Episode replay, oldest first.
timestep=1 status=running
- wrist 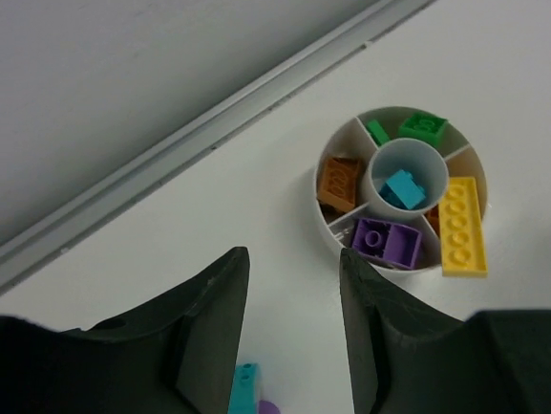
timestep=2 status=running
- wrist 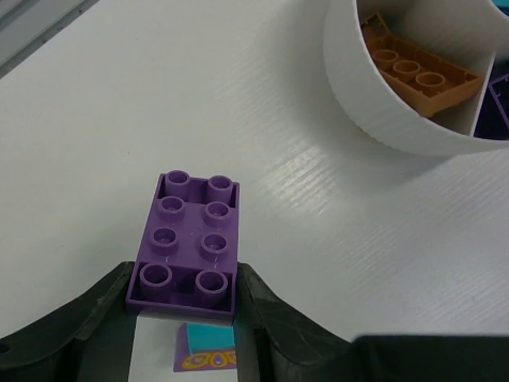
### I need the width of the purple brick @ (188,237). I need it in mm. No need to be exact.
31 millimetres

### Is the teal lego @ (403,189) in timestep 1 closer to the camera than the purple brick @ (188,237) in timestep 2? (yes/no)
no

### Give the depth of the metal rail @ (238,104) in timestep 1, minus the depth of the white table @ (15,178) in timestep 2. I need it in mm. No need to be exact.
151 millimetres

